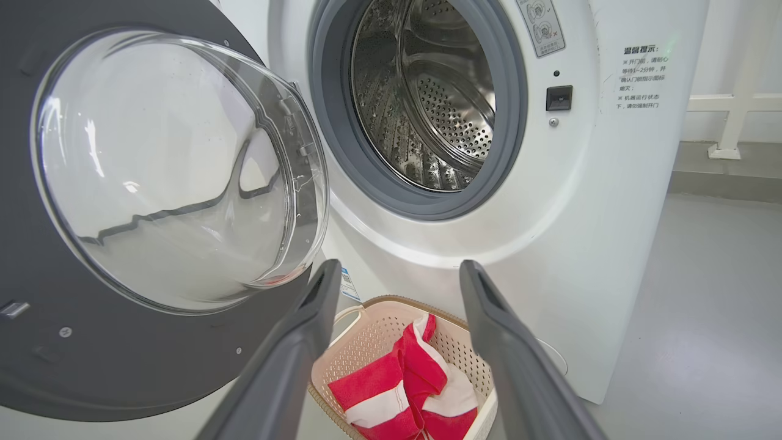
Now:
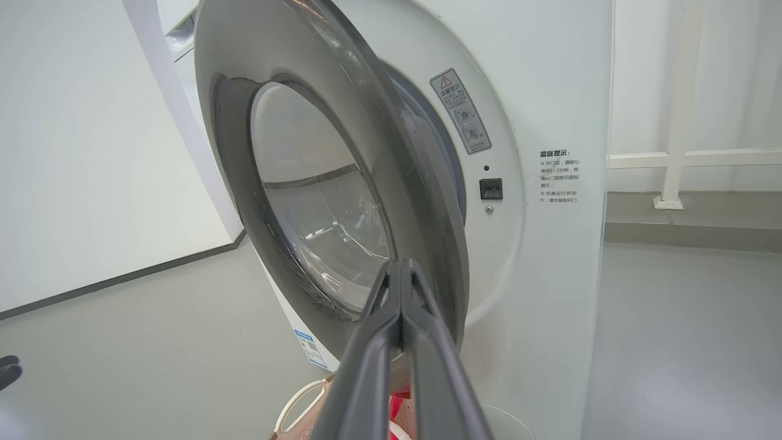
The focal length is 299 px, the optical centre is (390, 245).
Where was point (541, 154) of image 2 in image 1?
[625, 51]
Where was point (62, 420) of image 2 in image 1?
hidden
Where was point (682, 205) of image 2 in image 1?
[739, 155]
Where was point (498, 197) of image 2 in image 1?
[566, 107]
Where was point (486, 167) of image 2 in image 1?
[556, 73]
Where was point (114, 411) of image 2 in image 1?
hidden
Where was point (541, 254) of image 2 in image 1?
[607, 170]
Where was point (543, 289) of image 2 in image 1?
[603, 209]
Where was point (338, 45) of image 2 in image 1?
out of view
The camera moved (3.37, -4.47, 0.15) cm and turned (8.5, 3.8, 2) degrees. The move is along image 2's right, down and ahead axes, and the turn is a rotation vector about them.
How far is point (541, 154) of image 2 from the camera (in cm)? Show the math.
Same point in image 1: (625, 51)
Lens distortion: too large to triangulate
Estimated depth ≈ 25.9 cm
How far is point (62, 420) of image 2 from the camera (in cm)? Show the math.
Same point in image 1: hidden, so can't triangulate
Estimated depth ≈ 83.7 cm
